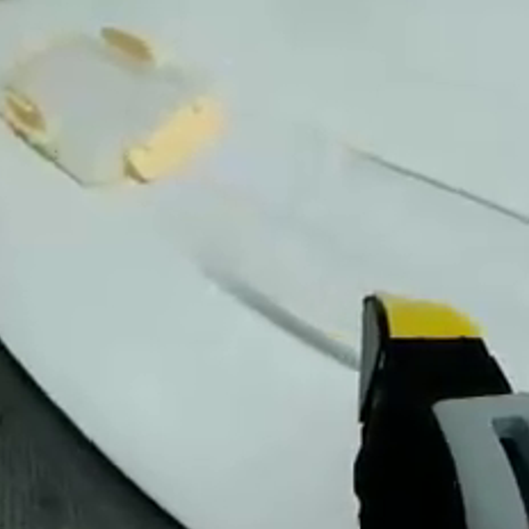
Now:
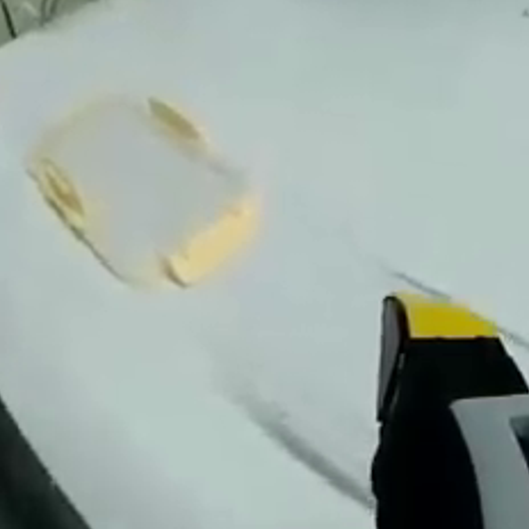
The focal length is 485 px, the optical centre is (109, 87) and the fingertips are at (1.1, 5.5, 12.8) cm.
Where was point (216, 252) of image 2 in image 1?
[178, 150]
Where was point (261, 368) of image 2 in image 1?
[228, 244]
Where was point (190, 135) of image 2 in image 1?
[146, 57]
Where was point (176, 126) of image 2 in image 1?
[131, 50]
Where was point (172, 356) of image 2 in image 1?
[139, 243]
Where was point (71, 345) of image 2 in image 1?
[40, 246]
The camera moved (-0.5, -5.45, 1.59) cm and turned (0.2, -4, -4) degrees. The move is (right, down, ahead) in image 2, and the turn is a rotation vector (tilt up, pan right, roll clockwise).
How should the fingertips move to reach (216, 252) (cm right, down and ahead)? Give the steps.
Match in image 1: (178, 150)
Lens distortion: too large to triangulate
Depth: about 26.7 cm
Right of the camera: about 6.2 cm
Down from the camera: about 9.6 cm
From the fingertips = (right, down, depth) - fingertips = (6.2, 9.6, 26.7) - (1.1, 5.5, 12.8) = (5.1, 4.1, 13.9) cm
Between the fingers? no
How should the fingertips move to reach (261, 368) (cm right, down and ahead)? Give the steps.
Match in image 1: (228, 244)
Lens distortion: too large to triangulate
Depth: about 19.8 cm
Right of the camera: about 7.3 cm
Down from the camera: about 13.6 cm
From the fingertips = (right, down, depth) - fingertips = (7.3, 13.6, 19.8) - (1.1, 5.5, 12.8) = (6.2, 8.1, 7.0) cm
Between the fingers? no
